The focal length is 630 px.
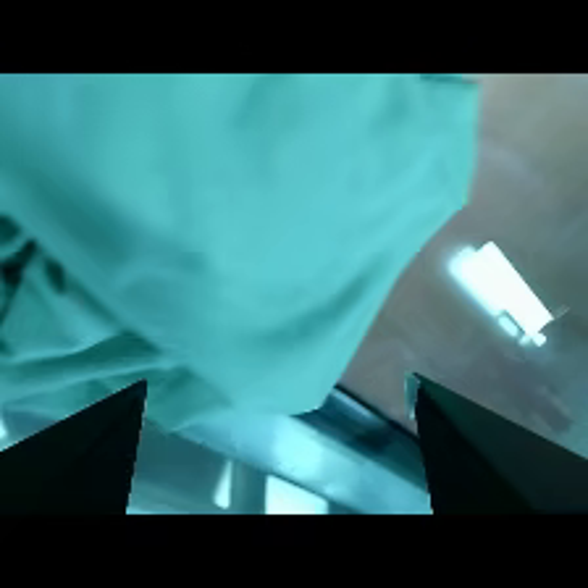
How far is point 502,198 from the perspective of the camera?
0.36 m

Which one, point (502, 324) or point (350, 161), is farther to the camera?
point (502, 324)

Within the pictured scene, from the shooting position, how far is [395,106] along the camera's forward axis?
0.939ft

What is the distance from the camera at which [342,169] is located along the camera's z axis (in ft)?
0.96

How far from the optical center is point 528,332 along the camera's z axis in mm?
440

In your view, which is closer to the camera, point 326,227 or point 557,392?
point 326,227

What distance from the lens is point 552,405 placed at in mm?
506

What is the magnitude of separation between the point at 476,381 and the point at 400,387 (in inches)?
2.76

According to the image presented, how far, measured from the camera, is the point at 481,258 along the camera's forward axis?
1.250 ft

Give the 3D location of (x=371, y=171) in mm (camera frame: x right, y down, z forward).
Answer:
(46, -63, 298)

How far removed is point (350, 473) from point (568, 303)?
19.3 cm

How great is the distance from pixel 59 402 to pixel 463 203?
0.23 meters

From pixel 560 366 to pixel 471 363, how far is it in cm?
9.5

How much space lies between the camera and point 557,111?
345mm

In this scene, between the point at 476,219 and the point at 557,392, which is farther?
the point at 557,392

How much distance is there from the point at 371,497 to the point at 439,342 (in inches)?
5.11

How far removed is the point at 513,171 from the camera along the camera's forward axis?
1.167 feet

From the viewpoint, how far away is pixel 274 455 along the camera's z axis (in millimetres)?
392

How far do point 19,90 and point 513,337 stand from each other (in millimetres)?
345

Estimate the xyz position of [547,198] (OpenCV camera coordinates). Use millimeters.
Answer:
(163, -63, 376)

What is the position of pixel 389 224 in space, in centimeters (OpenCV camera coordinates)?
(6.0, -4.1, 32.5)
